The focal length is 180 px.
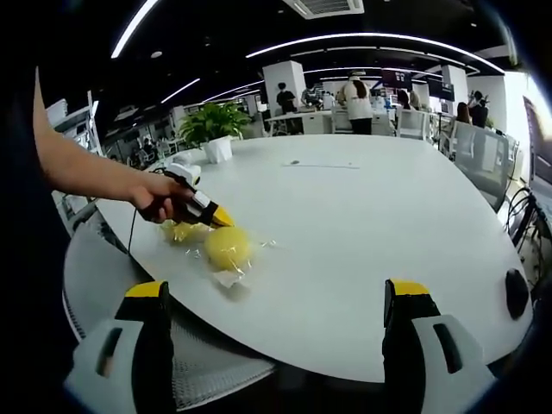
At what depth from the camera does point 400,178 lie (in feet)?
1.47

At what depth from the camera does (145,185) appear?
0.26 metres

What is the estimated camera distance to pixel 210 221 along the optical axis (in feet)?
1.10

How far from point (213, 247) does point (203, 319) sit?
0.12 meters

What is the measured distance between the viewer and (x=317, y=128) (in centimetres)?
305.3

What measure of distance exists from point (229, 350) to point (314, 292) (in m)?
0.14

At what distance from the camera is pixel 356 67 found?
457.9 centimetres

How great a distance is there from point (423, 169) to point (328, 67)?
21.683 ft

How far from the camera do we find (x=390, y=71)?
200.8cm

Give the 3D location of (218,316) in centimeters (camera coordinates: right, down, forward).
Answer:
(-8.2, 15.8, 20.7)

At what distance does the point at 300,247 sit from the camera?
1.005 ft

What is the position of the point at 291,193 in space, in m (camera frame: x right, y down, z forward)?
(0.038, -0.025, 0.479)

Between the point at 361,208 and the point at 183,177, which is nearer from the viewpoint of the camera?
the point at 183,177

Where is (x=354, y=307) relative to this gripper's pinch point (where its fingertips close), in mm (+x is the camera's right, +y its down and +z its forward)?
(88, 78, 62)

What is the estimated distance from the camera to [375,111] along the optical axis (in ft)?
8.02

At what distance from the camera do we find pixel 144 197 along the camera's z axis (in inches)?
10.30

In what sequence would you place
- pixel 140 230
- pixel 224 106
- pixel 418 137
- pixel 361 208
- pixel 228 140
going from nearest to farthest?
pixel 361 208 → pixel 140 230 → pixel 224 106 → pixel 228 140 → pixel 418 137

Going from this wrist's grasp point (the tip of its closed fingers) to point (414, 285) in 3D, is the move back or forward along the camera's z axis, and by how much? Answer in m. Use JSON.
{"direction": "back", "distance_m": 0.052}

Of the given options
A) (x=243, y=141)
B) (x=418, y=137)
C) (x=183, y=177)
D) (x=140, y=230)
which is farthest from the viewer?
(x=418, y=137)

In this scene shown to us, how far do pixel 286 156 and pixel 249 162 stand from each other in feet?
0.55

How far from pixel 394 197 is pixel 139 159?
6905 millimetres

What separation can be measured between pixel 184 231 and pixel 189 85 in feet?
20.22

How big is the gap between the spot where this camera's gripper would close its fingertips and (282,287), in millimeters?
130

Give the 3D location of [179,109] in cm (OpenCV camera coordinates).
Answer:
(-353.8, -341.3, 526.8)

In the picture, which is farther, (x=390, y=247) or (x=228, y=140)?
(x=228, y=140)

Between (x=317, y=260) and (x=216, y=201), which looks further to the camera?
(x=216, y=201)

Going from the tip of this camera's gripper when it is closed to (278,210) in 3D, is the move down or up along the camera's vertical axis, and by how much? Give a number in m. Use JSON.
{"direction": "up", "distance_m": 0.039}
